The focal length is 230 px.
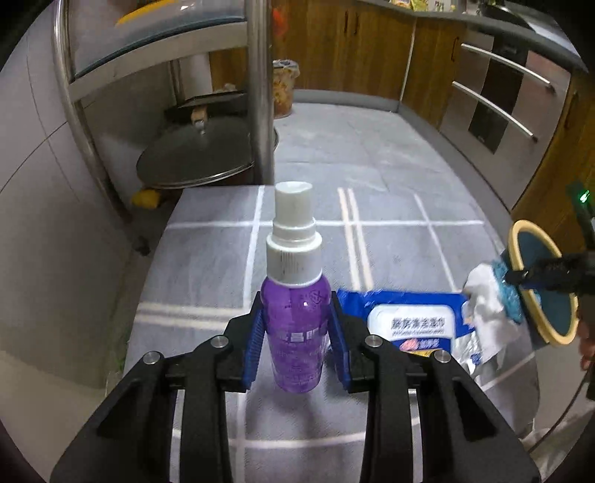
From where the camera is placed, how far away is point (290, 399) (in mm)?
164

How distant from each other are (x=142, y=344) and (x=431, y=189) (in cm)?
93.8

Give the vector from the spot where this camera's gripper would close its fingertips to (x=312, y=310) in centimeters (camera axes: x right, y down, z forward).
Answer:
(0.7, -0.7, -3.7)

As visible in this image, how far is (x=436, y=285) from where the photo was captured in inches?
9.33

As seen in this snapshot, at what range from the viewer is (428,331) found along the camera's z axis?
174 mm

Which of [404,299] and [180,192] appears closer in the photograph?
[404,299]

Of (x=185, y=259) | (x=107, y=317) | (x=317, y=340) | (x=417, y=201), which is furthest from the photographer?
(x=107, y=317)

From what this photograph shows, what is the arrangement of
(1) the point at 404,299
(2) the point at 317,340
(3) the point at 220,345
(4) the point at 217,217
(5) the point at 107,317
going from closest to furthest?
(3) the point at 220,345, (2) the point at 317,340, (1) the point at 404,299, (4) the point at 217,217, (5) the point at 107,317

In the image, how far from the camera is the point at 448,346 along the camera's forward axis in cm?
16.7

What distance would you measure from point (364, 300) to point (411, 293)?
0.053 meters

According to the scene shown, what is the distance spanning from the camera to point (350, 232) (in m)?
0.284

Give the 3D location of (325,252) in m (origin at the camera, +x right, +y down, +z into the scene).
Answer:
(0.036, 0.010, 0.265)

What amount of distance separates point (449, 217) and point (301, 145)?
718mm

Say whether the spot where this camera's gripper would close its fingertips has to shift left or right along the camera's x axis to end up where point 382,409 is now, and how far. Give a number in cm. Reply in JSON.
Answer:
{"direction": "right", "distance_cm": 2.2}

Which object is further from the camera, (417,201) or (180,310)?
(417,201)

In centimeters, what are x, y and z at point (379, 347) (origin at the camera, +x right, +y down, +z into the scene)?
(2.9, 3.6, 7.0)

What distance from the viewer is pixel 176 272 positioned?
23.7 centimetres

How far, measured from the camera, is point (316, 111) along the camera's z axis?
1160 mm

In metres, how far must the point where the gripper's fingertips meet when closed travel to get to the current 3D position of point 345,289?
0.119

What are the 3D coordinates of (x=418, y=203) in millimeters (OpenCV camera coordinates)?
(198, -66, 327)

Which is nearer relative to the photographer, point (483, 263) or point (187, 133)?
point (483, 263)

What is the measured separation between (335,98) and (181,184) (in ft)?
4.236

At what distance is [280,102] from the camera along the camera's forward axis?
1.006 m

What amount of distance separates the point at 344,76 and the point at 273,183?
47.20 inches

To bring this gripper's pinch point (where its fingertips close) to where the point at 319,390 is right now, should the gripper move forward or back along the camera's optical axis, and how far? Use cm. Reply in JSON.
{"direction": "forward", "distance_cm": 3.9}

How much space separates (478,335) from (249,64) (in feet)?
1.392

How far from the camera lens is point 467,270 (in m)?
0.248
